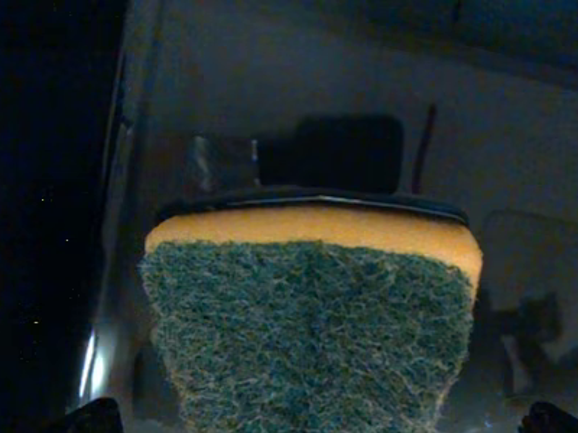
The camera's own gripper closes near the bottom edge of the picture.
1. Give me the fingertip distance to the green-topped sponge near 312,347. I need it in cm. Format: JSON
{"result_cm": 2.6}
